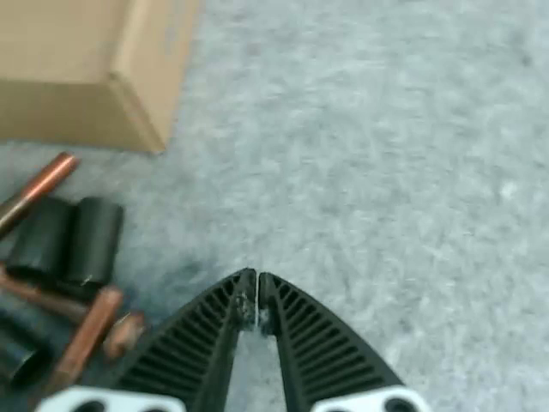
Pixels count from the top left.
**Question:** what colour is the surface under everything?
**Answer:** It's a mottled grey.

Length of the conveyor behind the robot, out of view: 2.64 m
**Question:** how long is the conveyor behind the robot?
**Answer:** The conveyor is 2.64 m long.

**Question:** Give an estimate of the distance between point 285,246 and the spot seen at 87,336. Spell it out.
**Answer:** Eighty millimetres

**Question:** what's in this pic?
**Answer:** A black ribbed gripper over a mottled grey surface, with black cylinders and copper-coloured rods on the left and part of a cardboard box at the upper left.

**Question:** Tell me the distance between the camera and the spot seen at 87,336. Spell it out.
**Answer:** One hundred thirty-four millimetres

